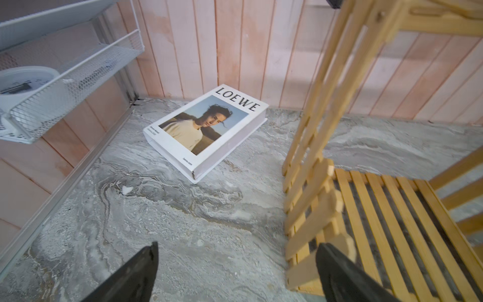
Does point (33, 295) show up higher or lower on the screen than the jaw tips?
lower
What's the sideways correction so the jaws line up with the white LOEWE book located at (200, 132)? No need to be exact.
left 8 centimeters
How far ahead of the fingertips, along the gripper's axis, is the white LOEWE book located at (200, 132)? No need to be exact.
29 centimeters
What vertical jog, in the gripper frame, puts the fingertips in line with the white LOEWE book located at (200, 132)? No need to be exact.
down 4 centimeters
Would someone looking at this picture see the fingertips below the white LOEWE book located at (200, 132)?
yes
